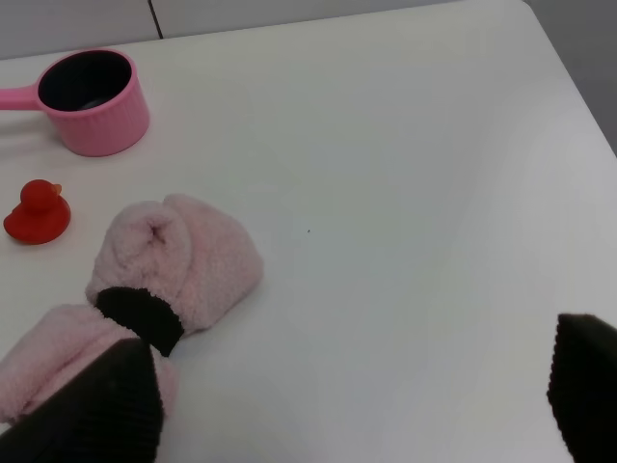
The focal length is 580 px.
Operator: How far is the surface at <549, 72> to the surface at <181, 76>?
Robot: 0.361 metres.
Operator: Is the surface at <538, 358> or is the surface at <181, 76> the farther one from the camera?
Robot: The surface at <181, 76>.
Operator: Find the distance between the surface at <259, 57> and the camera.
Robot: 0.609 metres.
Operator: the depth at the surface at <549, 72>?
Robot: 0.558 metres.
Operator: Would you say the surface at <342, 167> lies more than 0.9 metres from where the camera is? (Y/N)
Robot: N.
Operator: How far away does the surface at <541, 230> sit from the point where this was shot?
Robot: 0.443 metres.
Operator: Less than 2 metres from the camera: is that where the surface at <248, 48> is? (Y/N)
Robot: Y.
